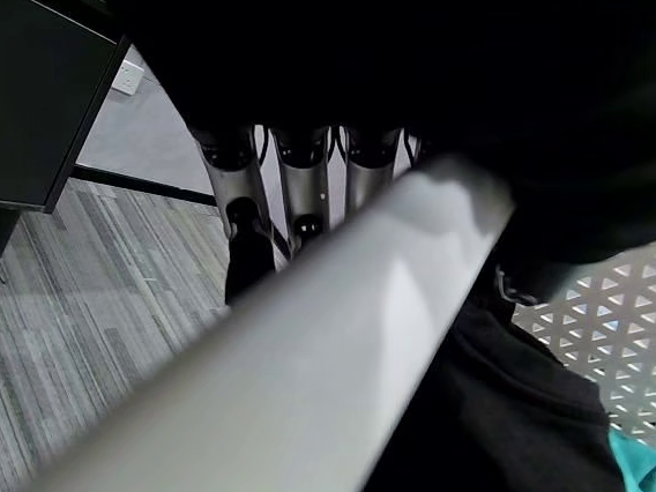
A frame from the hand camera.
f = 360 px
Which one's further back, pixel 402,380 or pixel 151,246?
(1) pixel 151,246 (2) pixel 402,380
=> 1
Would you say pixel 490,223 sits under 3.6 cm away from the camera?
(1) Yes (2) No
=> 2
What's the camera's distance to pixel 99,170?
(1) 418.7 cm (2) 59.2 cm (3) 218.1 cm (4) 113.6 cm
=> 4
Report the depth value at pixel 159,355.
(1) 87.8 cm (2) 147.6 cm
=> 1
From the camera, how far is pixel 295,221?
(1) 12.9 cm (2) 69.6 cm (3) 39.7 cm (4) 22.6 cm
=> 1
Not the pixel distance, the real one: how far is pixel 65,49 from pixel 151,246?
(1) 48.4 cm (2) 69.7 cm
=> 2
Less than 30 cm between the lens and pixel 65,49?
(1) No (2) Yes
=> 1
